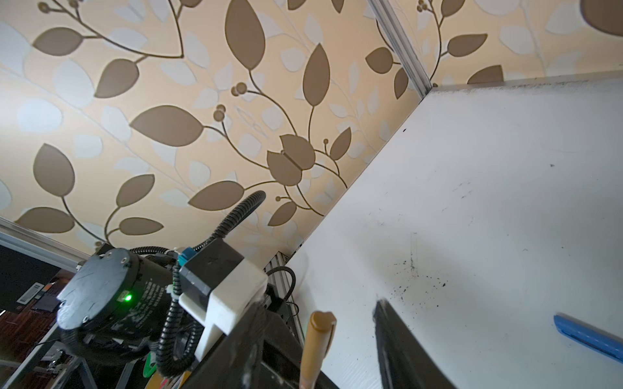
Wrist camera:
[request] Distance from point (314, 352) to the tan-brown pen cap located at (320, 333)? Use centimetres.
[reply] 1.8 cm or so.
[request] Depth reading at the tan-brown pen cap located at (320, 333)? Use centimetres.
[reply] About 10.9 cm from the camera.
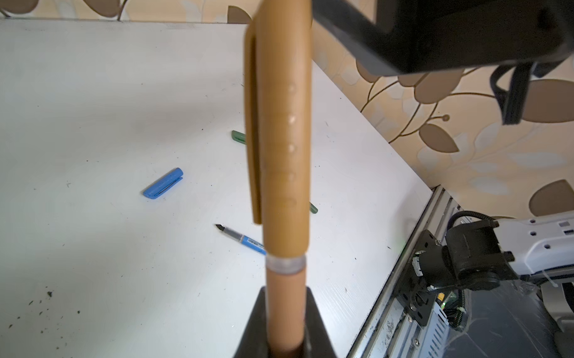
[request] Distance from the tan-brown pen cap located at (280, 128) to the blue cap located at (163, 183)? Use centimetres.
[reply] 30.7 cm or so.
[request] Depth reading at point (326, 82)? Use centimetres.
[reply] About 65.8 cm from the camera.
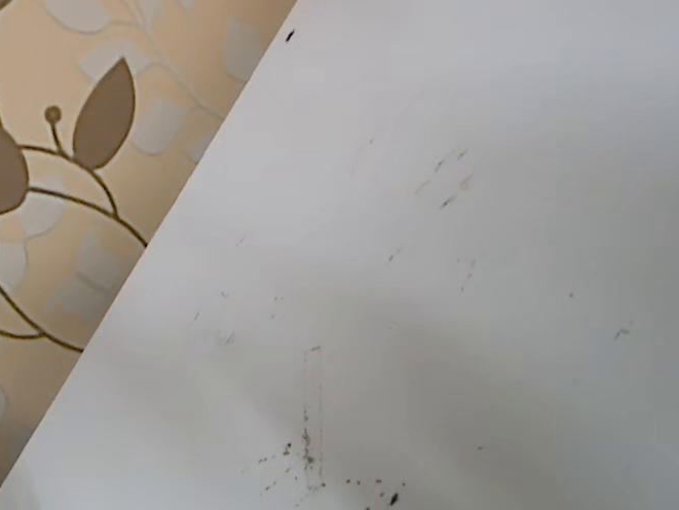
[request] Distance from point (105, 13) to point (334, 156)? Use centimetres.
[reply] 30.5 cm or so.
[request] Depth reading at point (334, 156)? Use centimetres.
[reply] About 53.3 cm from the camera.
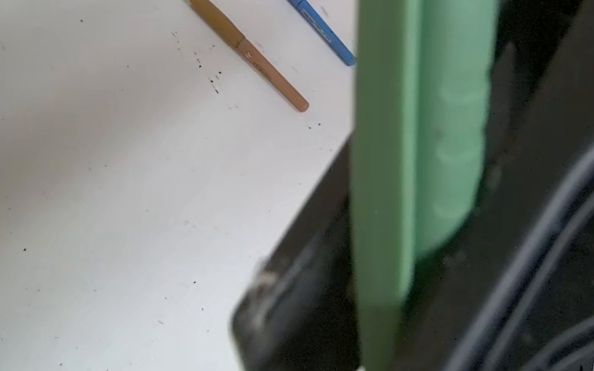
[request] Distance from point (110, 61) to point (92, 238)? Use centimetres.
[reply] 13.5 cm or so.
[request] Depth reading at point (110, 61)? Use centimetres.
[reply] About 41.4 cm from the camera.
